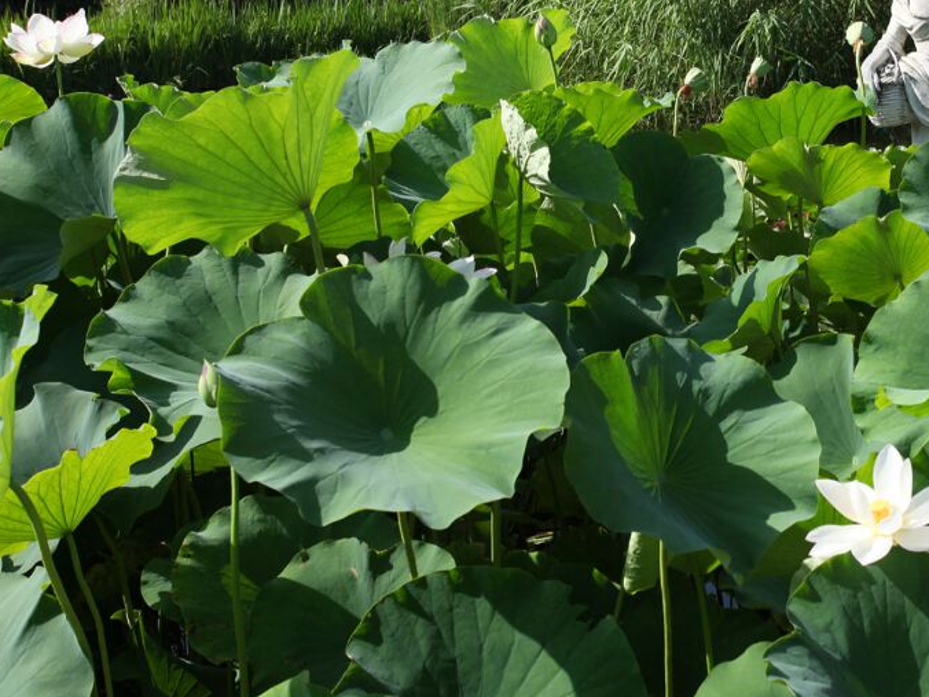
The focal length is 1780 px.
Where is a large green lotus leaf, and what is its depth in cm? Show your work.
Location: (392, 393)
Edges: (219, 414), (564, 373)
Span in pixels = √((564 - 219)² + (414 - 373)²) = 347 px
Physical span ≈ 47.9 cm
Depth = focal length · physical span / span in pixels = 1780 · 47.9 / 347 = 245.7 cm
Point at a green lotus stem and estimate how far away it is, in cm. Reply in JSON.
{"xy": [238, 598], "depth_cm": 243.4}
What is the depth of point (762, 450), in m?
2.459
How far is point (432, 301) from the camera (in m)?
2.488
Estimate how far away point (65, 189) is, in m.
2.870
